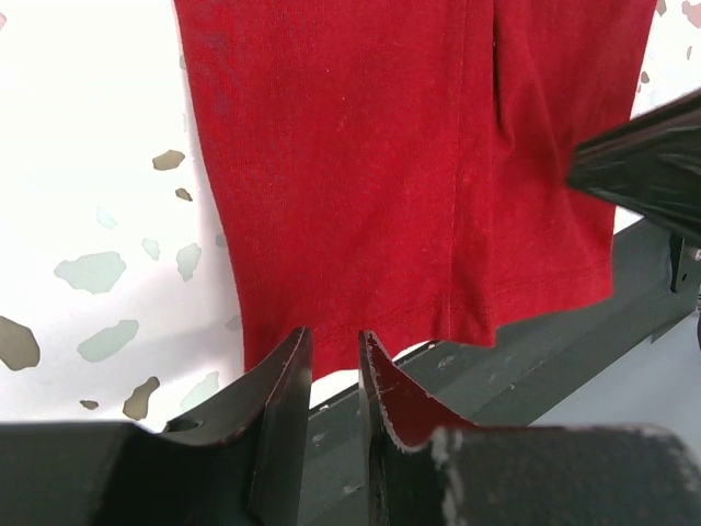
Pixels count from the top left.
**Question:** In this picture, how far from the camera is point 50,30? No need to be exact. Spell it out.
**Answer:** Twelve centimetres

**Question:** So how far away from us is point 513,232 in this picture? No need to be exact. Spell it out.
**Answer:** Twenty-two centimetres

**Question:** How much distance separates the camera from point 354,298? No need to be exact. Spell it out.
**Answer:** Nineteen centimetres

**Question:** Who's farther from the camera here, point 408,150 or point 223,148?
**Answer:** Point 408,150

